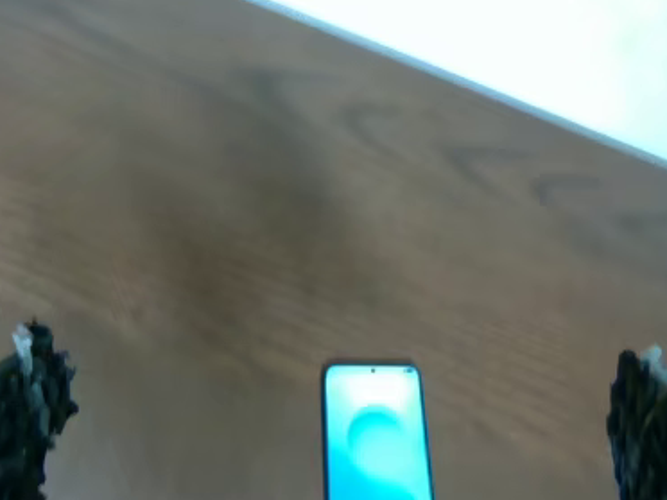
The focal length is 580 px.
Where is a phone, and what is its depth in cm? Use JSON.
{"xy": [377, 452], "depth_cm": 39.4}
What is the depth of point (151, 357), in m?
0.39
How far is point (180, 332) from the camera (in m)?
0.40
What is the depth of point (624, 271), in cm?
55.9
